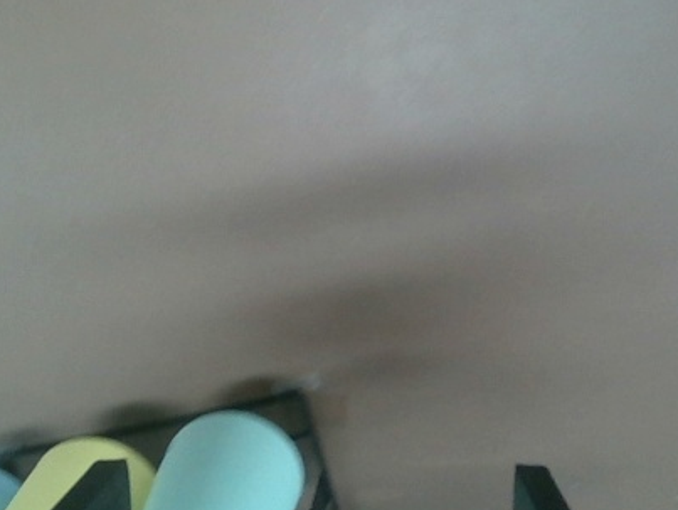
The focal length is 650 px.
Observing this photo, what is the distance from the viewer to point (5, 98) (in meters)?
0.409

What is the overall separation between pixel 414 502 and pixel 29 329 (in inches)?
11.13

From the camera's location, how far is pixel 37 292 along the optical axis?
0.435m

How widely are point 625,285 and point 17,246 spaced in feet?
1.271

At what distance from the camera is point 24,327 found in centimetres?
44.2

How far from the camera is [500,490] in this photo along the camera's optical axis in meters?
0.434

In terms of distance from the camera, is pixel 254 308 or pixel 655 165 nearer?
pixel 655 165

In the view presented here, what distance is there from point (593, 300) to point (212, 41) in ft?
0.923

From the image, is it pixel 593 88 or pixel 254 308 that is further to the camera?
pixel 254 308

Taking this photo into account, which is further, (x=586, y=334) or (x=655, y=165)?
(x=586, y=334)

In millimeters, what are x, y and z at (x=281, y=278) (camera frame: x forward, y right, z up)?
(417, -36, -15)

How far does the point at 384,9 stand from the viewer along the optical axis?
0.375 meters

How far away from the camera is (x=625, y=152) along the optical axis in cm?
37.8

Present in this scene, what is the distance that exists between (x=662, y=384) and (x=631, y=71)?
7.77 inches

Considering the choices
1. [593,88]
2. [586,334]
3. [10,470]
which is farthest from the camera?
[10,470]

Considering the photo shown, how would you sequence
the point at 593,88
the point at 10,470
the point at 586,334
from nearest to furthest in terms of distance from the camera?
the point at 593,88 < the point at 586,334 < the point at 10,470

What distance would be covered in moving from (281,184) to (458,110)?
0.381ft

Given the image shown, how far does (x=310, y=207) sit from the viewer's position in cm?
40.5

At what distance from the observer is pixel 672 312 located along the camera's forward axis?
396mm

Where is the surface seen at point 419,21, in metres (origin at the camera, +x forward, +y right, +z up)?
(0.374, 0.047, 0.136)

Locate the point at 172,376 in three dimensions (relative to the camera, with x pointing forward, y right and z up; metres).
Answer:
(0.439, -0.110, -0.080)

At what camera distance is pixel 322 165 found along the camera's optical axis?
1.308 feet

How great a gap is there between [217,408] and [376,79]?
0.778ft
